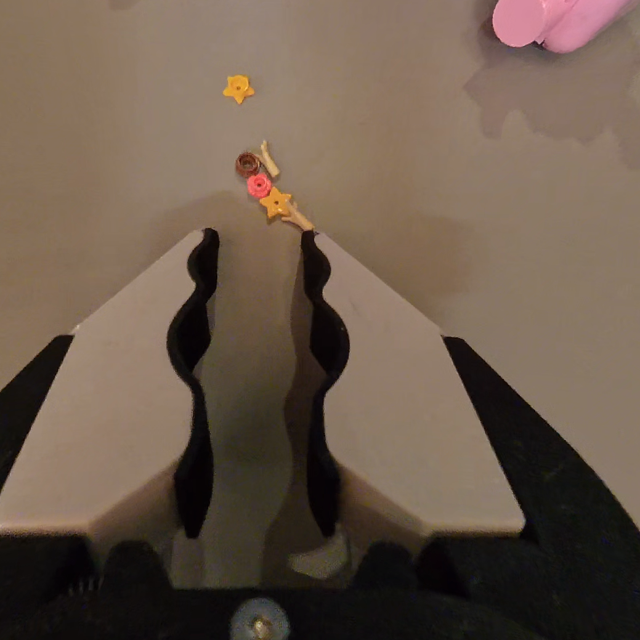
foreground pick, the point at (157, 103) vs the point at (456, 387) ... the point at (456, 387)
lens-to-point at (29, 379) distance ... 8.1 cm
the point at (516, 560)/the point at (281, 53) farther from lens ... the point at (281, 53)
